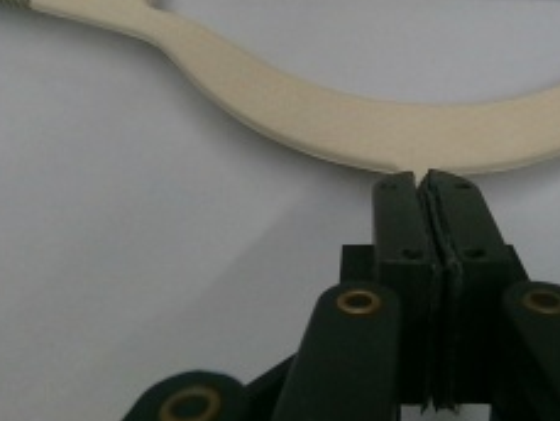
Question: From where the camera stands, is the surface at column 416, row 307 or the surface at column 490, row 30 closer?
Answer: surface at column 416, row 307

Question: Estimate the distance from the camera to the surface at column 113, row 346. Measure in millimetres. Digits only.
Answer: 119

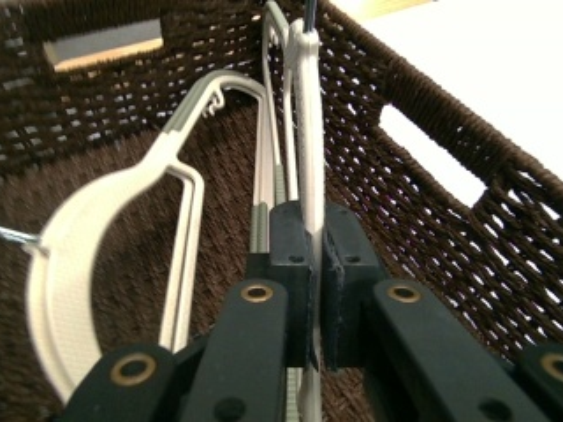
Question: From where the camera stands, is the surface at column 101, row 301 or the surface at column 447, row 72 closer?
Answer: surface at column 101, row 301

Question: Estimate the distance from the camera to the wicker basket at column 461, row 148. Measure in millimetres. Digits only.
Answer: 199

